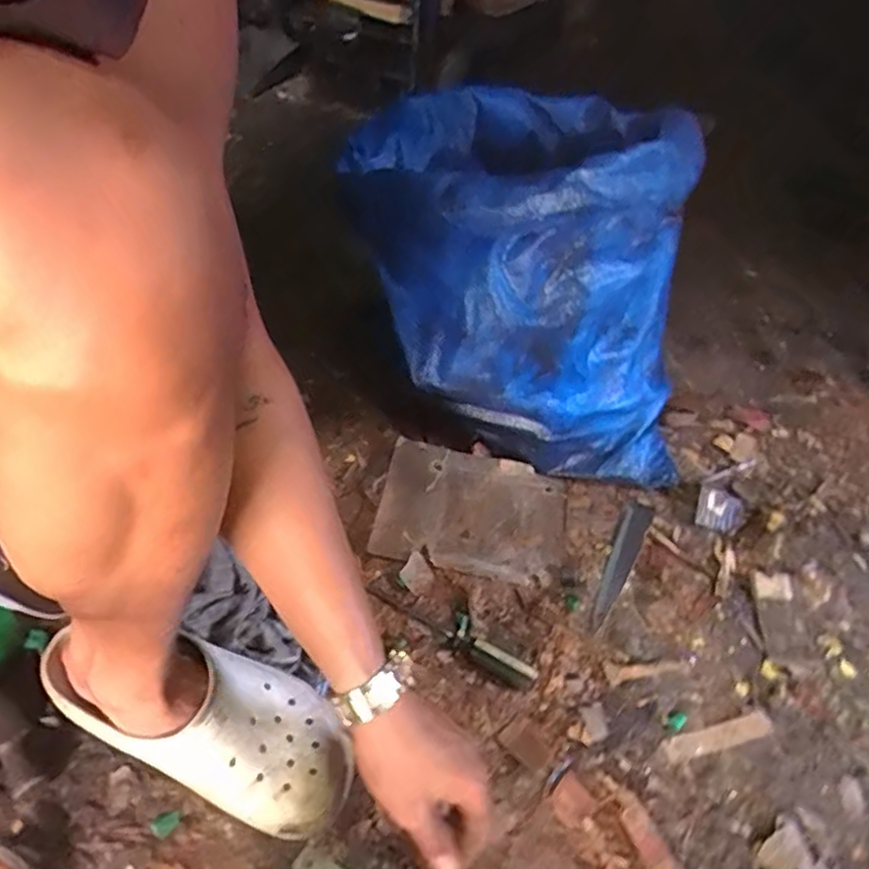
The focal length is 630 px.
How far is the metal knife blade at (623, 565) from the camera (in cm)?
70.0
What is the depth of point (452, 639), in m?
0.61
